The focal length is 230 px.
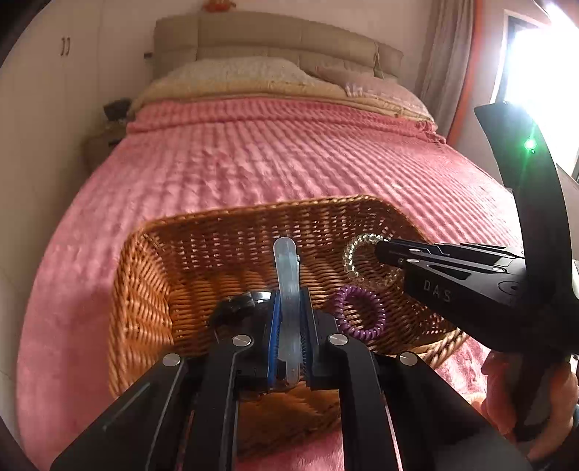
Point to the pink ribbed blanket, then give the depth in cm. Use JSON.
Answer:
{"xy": [273, 155], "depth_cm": 46.5}

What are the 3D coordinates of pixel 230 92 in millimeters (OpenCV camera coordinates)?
(-242, -590, 780)

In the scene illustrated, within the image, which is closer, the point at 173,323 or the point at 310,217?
the point at 173,323

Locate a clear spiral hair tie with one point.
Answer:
[356, 251]

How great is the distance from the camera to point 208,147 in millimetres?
468

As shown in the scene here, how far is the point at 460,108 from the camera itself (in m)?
1.34

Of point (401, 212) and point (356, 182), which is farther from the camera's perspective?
point (356, 182)

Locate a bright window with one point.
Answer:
(549, 63)

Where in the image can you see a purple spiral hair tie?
(359, 314)

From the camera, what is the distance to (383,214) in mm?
253

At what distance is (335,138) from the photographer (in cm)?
63.1

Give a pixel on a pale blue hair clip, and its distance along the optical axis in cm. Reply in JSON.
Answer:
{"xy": [287, 270], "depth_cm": 11.9}

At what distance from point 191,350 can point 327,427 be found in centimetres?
12.0

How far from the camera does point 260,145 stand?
507 millimetres

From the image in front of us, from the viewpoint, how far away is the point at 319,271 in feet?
0.75

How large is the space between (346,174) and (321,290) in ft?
0.97

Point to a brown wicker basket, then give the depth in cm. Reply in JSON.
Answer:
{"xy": [144, 292], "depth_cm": 15.1}

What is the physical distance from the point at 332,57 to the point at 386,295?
170.3 centimetres

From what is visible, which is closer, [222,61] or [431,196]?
[431,196]

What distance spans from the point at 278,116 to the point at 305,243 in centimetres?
65.3

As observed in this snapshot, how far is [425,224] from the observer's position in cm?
34.4

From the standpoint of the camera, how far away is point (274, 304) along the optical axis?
10.6 cm

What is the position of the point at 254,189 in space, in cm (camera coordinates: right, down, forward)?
(-5.5, -7.2, 34.8)
